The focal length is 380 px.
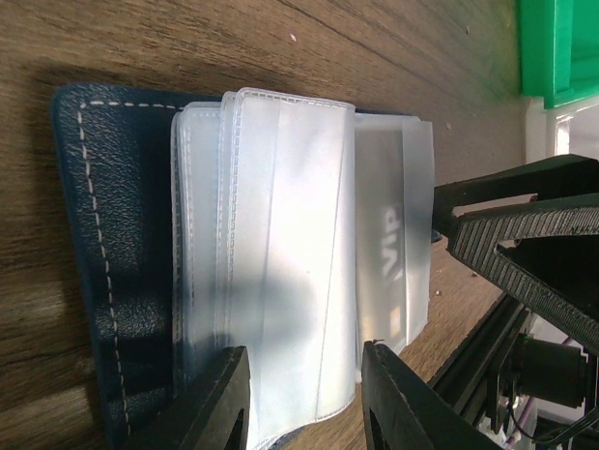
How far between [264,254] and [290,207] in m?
0.013

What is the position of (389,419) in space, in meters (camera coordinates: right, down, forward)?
(0.017, 0.037, 0.072)

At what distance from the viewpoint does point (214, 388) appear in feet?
0.228

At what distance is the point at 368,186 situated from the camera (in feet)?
0.437

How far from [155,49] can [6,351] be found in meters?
0.065

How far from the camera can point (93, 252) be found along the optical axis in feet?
0.226

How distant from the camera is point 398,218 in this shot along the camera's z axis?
149 mm

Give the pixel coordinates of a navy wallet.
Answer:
(116, 236)

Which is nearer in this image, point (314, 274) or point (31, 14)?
point (31, 14)

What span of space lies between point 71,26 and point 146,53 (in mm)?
15

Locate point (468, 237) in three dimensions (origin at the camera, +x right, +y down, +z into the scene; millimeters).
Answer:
(59, 4, 132)

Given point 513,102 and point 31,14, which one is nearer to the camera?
point 31,14

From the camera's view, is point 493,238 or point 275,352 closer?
point 275,352

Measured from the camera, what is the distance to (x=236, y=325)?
3.60 inches

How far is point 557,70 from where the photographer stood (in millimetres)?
379

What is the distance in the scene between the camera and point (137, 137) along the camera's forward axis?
73 millimetres

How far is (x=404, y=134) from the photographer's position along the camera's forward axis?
0.485 ft

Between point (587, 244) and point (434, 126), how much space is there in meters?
0.106
